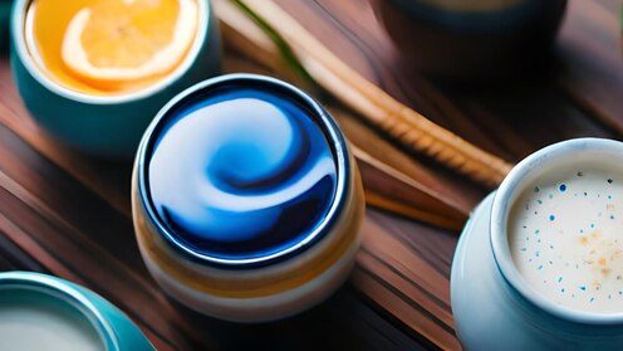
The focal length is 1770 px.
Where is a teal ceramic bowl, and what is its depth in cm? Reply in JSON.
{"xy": [111, 110], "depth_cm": 69.4}
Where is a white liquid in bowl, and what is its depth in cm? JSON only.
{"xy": [598, 240], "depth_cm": 62.2}
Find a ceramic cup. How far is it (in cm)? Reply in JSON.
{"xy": [248, 200], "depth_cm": 65.7}
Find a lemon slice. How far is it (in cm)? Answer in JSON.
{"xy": [130, 37], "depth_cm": 72.5}
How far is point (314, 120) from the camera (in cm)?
67.8
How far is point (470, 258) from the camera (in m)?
0.64
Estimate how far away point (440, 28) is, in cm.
72.1
